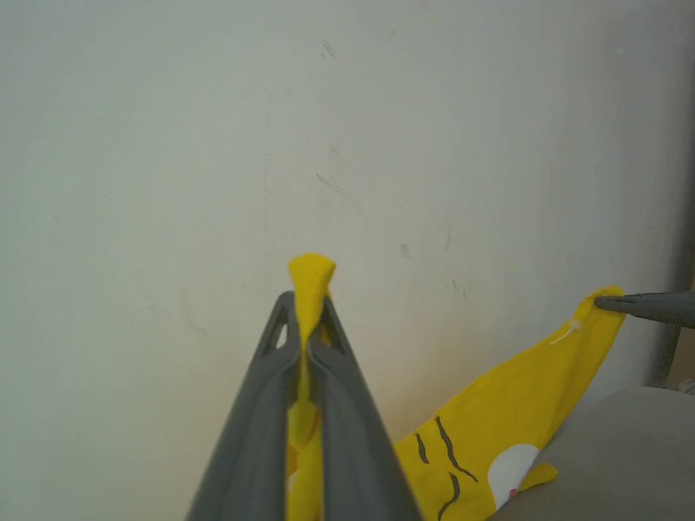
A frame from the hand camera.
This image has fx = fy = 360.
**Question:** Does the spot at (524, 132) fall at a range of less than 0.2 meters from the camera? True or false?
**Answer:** false

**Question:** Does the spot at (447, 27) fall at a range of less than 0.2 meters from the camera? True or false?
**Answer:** false

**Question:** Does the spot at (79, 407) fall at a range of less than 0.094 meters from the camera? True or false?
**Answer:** false

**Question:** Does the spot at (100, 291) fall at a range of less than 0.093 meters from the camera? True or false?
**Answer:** false

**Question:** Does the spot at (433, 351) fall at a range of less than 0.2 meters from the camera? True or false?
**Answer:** false

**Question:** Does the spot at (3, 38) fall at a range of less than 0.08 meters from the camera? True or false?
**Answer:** false

